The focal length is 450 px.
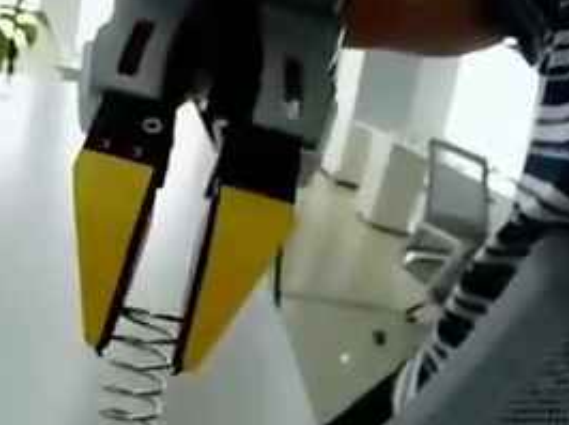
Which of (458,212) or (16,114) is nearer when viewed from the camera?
(16,114)

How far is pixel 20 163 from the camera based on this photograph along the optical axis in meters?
0.525

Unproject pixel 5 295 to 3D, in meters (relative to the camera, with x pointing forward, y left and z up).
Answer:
(0.255, 0.182, -0.056)

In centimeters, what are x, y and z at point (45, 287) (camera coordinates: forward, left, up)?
(28.2, 16.5, -5.3)

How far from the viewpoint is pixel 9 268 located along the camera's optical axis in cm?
28.7

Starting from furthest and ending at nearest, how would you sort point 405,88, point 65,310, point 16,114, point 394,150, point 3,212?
point 405,88
point 394,150
point 16,114
point 3,212
point 65,310

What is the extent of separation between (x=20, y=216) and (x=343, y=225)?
3623 mm

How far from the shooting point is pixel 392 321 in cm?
247.0

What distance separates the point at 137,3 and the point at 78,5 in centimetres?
534.9

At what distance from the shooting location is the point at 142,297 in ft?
1.020

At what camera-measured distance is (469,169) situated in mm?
2245

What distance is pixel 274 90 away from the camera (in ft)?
0.446

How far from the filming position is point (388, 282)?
2.972 m

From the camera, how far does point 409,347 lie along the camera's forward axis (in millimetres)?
2238

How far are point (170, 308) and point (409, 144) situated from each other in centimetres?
409.8

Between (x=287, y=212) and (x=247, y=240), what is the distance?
0.014 meters

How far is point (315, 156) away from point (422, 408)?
14.0cm

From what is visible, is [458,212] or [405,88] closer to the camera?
[458,212]

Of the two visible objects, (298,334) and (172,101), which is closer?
(172,101)

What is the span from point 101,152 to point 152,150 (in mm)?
13

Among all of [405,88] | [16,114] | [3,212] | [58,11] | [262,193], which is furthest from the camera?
[405,88]

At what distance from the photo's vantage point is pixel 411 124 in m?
5.259

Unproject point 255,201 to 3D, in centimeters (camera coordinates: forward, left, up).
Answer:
(11.6, 0.7, 0.3)
